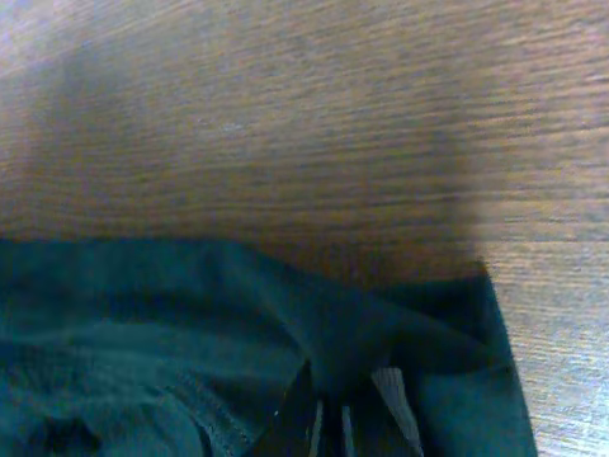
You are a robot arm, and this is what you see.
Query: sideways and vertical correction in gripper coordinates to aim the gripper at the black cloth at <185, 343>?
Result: Move the gripper 0.069 meters to the left and 0.058 meters down.
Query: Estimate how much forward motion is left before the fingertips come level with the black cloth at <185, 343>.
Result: Roughly 0.079 meters.
